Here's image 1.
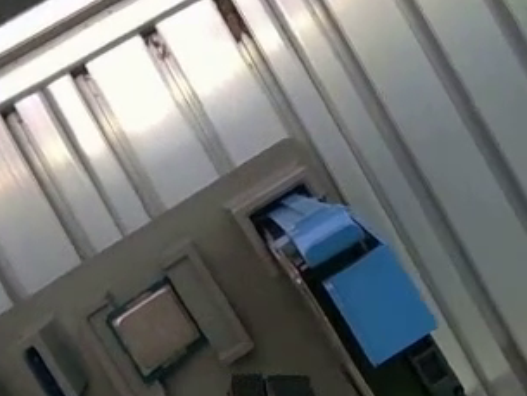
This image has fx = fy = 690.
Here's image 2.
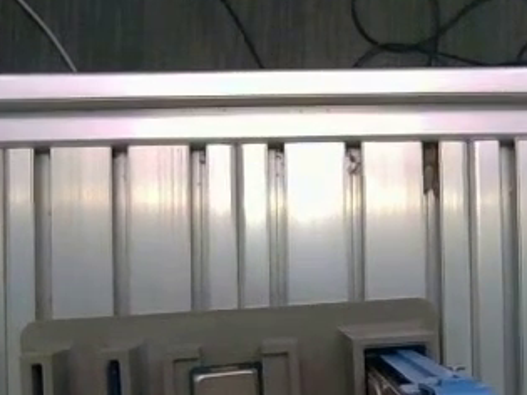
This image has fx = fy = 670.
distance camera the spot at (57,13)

It's roughly 49.0 inches from the lens.

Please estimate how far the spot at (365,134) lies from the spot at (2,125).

About 7.4 inches.

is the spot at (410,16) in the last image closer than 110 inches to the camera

yes

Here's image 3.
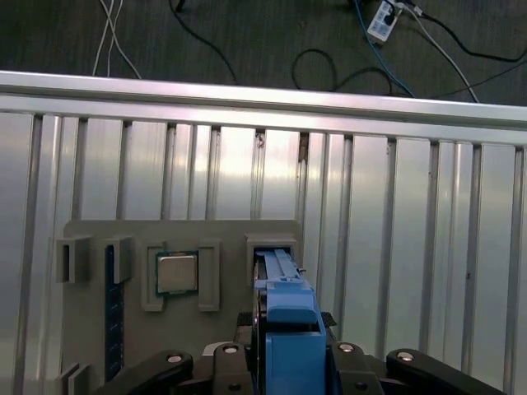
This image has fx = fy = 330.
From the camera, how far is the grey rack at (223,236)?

Depth: 11.1 inches.

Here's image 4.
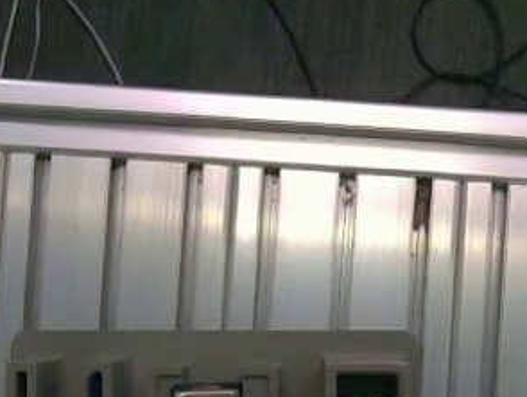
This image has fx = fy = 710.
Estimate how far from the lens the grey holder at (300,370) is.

Estimated at 13.9 inches.

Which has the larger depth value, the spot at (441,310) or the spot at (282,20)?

The farther one is the spot at (282,20).

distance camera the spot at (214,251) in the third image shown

Approximately 10.9 inches.

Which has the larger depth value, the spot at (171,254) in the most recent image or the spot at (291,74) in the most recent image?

The spot at (291,74) in the most recent image is deeper.

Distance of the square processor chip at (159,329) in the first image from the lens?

Approximately 12.8 inches.

